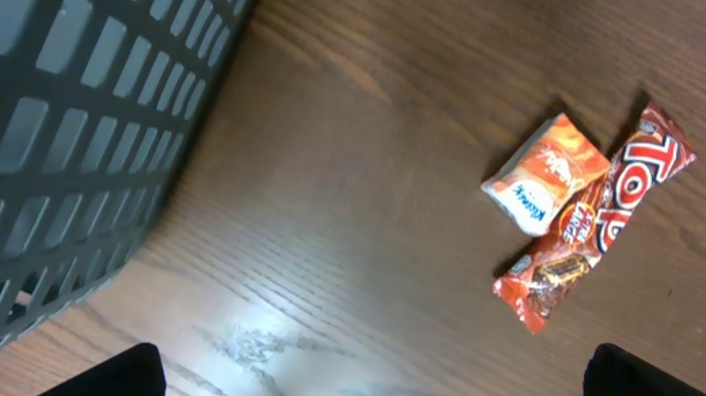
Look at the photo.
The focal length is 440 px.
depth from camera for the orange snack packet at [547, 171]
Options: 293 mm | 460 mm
293 mm
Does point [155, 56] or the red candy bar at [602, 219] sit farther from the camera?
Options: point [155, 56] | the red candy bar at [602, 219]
the red candy bar at [602, 219]
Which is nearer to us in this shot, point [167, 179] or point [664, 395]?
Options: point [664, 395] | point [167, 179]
point [664, 395]
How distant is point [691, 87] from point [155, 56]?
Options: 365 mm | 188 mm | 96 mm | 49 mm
365 mm
